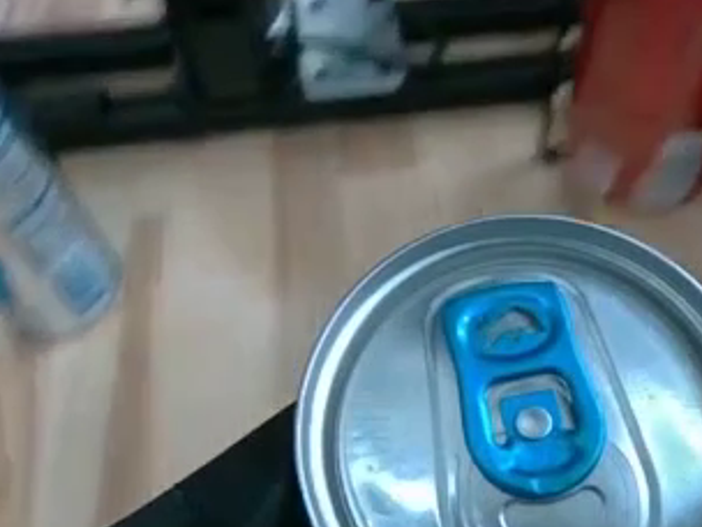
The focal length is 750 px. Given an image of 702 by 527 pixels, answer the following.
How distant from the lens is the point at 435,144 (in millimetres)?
389

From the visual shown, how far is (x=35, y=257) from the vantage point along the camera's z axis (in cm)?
30.5

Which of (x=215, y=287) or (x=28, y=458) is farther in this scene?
(x=215, y=287)

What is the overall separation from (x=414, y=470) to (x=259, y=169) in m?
0.325

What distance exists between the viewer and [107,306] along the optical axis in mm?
353

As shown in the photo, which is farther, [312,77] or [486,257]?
[312,77]

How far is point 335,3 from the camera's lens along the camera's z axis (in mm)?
418

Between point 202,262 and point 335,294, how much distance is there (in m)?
0.067

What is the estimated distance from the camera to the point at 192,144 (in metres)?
0.407

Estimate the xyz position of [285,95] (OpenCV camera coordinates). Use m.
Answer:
(-0.031, -0.084, 0.391)

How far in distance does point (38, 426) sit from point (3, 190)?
104mm

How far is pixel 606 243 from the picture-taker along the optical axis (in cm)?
8.6

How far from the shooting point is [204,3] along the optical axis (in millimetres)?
348

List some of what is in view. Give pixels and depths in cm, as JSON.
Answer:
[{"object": "can", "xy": [532, 435], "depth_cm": 7.8}]

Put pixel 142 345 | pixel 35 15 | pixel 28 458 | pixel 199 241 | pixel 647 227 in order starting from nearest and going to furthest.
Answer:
pixel 647 227
pixel 28 458
pixel 142 345
pixel 199 241
pixel 35 15

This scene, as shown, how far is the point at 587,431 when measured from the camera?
77mm

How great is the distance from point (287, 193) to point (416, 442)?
1.013 ft

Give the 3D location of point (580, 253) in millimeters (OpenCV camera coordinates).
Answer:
(27, -1, 86)
